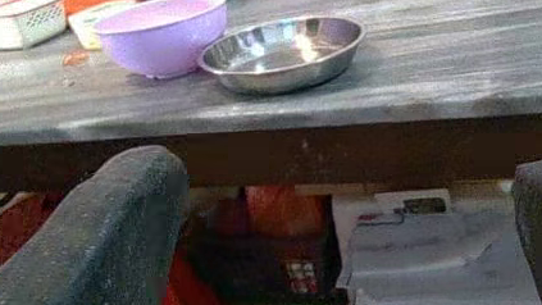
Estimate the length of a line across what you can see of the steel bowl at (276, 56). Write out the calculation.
Real size ≈ 13.3 cm
Opposite edges: (206, 71), (362, 40)
Apparent size = √((362 - 206)² + (71 - 40)²) = 159 px
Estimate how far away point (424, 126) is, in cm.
38.1
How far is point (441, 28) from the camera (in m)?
0.509
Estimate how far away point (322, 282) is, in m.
1.121
